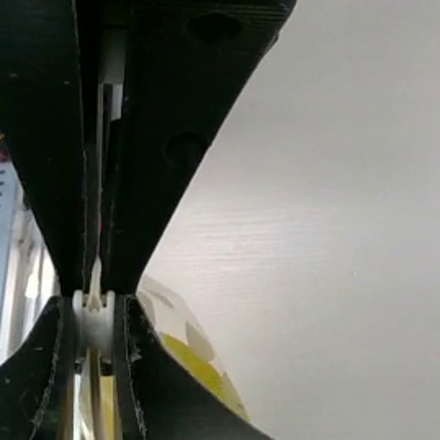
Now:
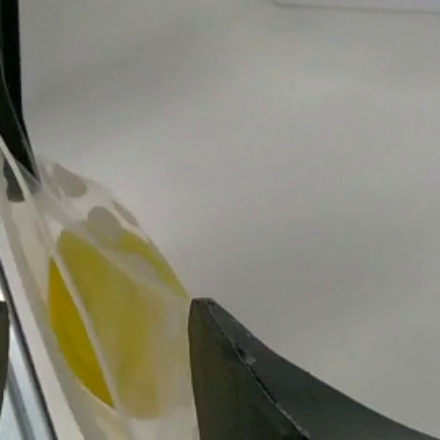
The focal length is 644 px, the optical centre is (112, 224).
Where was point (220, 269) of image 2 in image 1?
[343, 379]
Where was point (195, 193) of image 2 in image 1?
[346, 286]
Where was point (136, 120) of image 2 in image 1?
[311, 182]
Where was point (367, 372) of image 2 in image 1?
out of view
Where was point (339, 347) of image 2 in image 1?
out of view
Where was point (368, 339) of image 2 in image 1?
out of view
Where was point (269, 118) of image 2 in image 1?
out of view
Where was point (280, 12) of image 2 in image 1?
out of view
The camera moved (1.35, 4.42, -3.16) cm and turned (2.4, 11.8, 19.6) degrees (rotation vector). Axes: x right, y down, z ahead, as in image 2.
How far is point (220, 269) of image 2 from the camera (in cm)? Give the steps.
In image 1: (343, 379)
Lens distortion: small
With the camera's turn undone = (343, 379) rotated by (-2.4, -11.8, -19.6) degrees = (246, 337)
Parallax in y = 337 - 269 = 68 px
Pixels from centre = 337 - 224 = 113 px
Depth = (focal length · move down - pixels from centre · move ahead) / parallax = (644 · 4.42 - 113 · (-3.16)) / 68 = (2846.48 - (-357.08)) / 68 = 3203.56 / 68 = 47.1 cm
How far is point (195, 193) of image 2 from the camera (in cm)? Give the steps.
In image 1: (346, 286)
Lens distortion: small
With the camera's turn undone = (346, 286) rotated by (-2.4, -11.8, -19.6) degrees = (218, 253)
Parallax in y = 253 - 193 = 60 px
Pixels from centre = 253 - 224 = 29 px
Depth = (focal length · move down - pixels from centre · move ahead) / parallax = (644 · 4.42 - 29 · (-3.16)) / 60 = (2846.48 - (-91.64)) / 60 = 2938.12 / 60 = 49.0 cm
